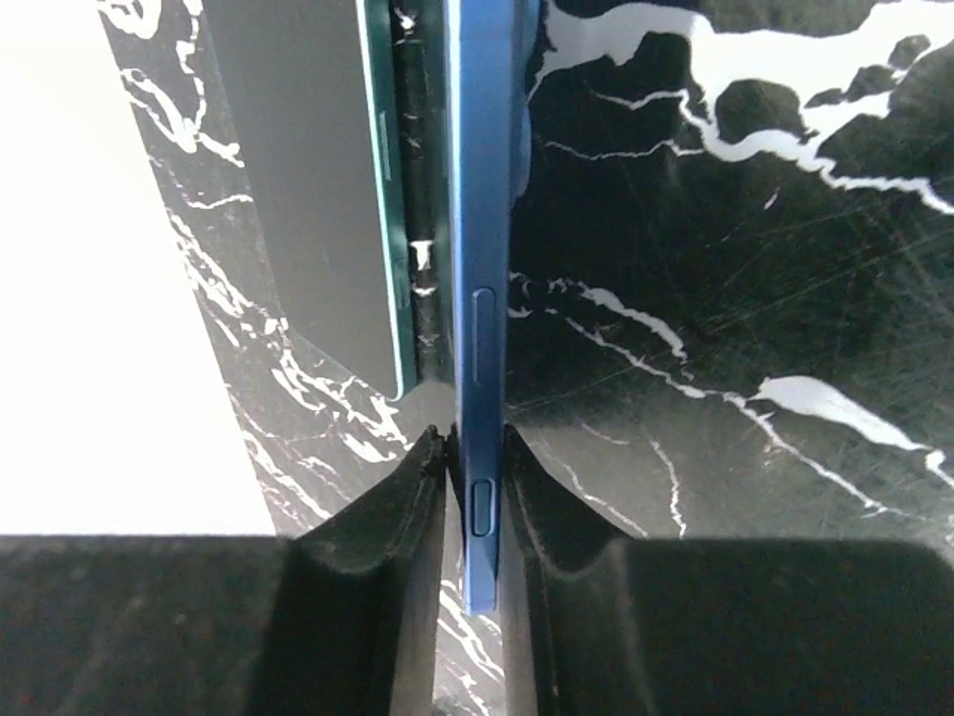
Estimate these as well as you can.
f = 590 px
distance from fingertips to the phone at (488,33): 101 millimeters
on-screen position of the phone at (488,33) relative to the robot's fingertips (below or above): above
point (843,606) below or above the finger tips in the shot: below
